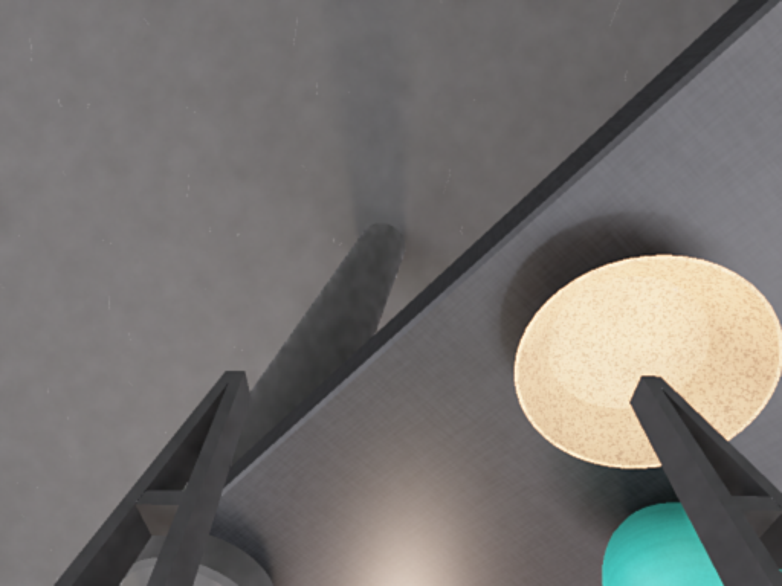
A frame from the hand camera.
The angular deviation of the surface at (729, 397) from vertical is 36 deg.
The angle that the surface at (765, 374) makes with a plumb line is 27 deg.
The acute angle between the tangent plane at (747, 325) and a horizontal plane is 54 deg.
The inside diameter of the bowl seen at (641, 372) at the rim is 8.3 cm.
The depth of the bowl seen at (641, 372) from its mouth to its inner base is 1.8 cm.
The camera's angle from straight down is 25 deg.
